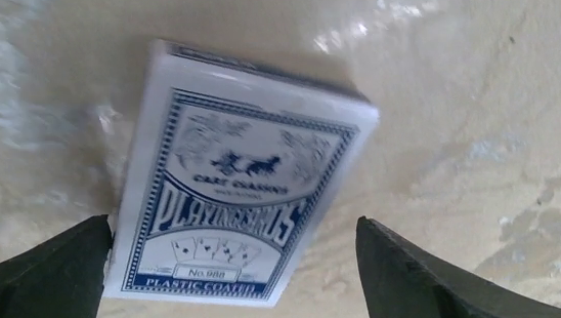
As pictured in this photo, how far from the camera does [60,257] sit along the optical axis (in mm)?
105

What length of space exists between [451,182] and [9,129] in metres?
0.159

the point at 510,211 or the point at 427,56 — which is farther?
the point at 510,211

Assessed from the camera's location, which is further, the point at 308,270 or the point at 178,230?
the point at 308,270

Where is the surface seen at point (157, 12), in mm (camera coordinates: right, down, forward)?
(-33, -39, 115)

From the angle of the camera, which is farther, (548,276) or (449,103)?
(548,276)

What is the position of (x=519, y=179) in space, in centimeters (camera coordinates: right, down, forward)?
(9.9, 0.8, 18.7)

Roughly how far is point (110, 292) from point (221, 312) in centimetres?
6.5

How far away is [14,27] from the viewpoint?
10.8cm

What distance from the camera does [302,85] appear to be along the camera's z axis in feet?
0.401

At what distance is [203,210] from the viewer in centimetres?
13.5

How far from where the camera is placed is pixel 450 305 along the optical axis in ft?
0.268

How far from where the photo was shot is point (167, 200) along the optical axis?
0.425ft

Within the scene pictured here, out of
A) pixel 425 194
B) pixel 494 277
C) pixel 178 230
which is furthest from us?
pixel 494 277

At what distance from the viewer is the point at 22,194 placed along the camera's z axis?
139 millimetres

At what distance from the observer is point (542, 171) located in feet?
0.616

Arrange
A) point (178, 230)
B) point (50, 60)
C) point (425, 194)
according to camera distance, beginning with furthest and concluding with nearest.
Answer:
point (425, 194), point (178, 230), point (50, 60)

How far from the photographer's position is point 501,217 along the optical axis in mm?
200

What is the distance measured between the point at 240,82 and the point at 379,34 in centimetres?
4.8

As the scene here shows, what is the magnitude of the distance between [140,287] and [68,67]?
76mm

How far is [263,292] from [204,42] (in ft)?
0.306

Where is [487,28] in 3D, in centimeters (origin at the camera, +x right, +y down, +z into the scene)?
(6.5, -4.1, 14.0)
